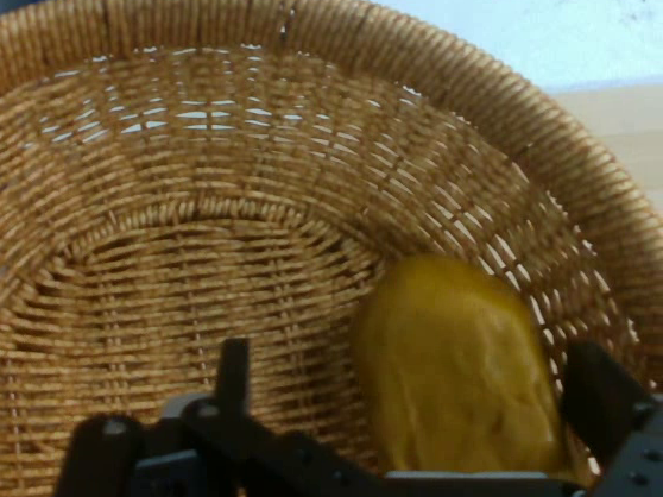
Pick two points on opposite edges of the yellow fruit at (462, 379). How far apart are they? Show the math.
Physical size ≈ 4.9 cm
Endpoints: (368, 414), (542, 350)
Size in pixels = sqrt((542 - 368)^2 + (414 - 350)^2) = 185 px
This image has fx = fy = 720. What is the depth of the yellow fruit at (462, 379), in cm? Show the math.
Distance from the camera = focal length * physical size / size in pixels = 720 * 4.9 / 185 = 19.1 cm
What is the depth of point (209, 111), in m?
0.244
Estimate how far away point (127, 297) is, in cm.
25.6
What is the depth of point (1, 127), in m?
0.227
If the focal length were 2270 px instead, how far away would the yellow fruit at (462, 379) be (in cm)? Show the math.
Distance from the camera = focal length * physical size / size in pixels = 2270 * 4.9 / 185 = 60.1 cm
